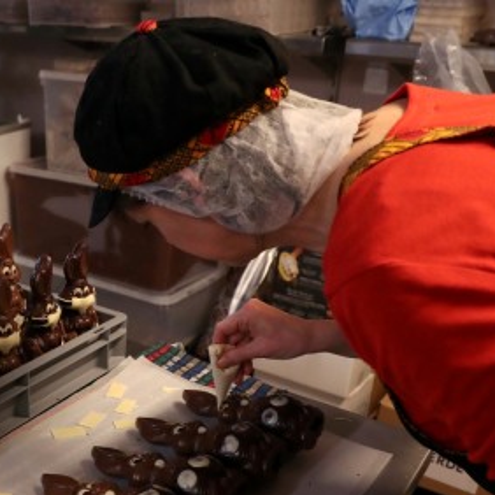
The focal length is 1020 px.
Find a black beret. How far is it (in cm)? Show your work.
Location: (171, 90)
Opposite edges: (78, 146), (267, 32)
Span in the image = √((267 - 78)² + (146 - 32)²) = 221 px
True span ≈ 20.8 cm
Depth = focal length × true span / span in the image = 1020 × 20.8 / 221 = 96.0 cm
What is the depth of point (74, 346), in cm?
133.8
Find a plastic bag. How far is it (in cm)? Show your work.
Location: (448, 65)
Opposite edges: (420, 48), (490, 90)
Span in the image = √((490 - 420)² + (90 - 48)²) = 82 px
True span ≈ 14.9 cm
Depth = focal length × true span / span in the image = 1020 × 14.9 / 82 = 185.3 cm
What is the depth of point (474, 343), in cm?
81.8
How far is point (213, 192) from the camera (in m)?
1.025
